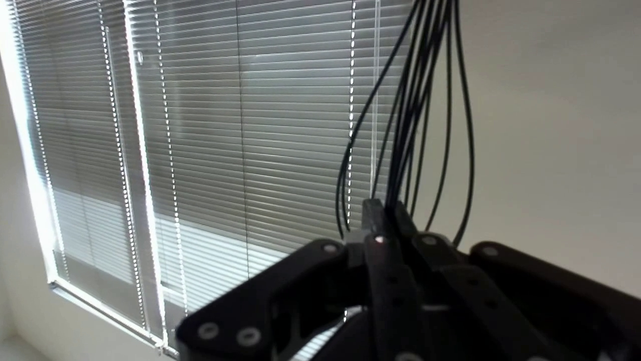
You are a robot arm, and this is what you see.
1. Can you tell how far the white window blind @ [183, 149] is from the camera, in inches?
49.8 inches
